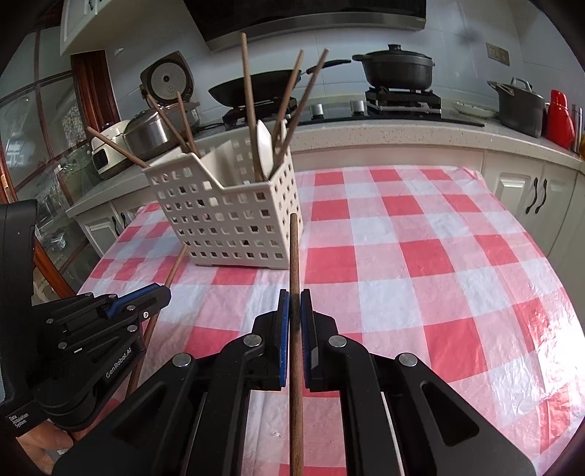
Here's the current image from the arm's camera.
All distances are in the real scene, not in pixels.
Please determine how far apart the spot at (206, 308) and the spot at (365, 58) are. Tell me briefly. Best guess: 72.1 centimeters.
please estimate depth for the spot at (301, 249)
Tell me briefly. Looks like 27.8 centimeters.
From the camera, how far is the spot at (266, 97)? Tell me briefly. Looks like 57.1 centimeters.
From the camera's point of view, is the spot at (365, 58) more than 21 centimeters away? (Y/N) Y
